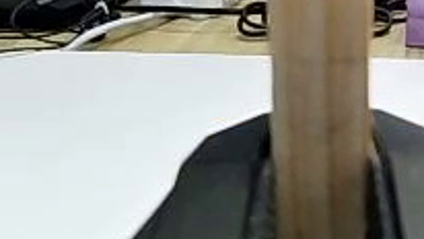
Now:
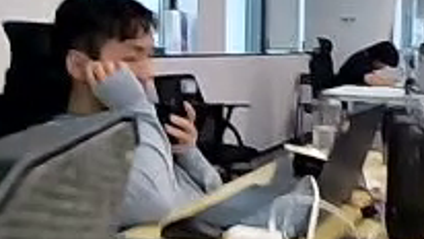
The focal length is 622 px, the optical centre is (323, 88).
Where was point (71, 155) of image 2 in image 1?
on the gripper
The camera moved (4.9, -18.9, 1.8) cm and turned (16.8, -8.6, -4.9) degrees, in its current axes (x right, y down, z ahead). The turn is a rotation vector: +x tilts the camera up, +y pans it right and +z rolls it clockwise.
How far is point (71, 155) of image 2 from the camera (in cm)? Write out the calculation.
Same point in image 1: it moves with the camera, so can't triangulate
Depth by eye ~ 7.8 cm
